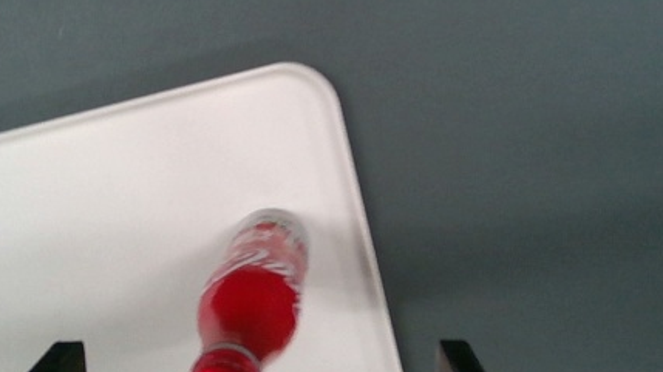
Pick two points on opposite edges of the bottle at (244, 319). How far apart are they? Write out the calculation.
True span ≈ 4.4 cm
Opposite edges: (200, 305), (291, 335)
Apparent span = √((291 - 200)² + (335 - 305)²) = 96 px
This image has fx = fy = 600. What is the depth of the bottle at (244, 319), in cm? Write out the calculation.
Distance = focal length × true span / apparent span = 600 × 4.4 / 96 = 27.5 cm
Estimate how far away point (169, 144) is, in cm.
39.4
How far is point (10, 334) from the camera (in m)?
0.421
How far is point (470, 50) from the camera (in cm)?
37.8
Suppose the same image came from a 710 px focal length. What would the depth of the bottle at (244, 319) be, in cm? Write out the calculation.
Distance = focal length × true span / apparent span = 710 × 4.4 / 96 = 32.5 cm
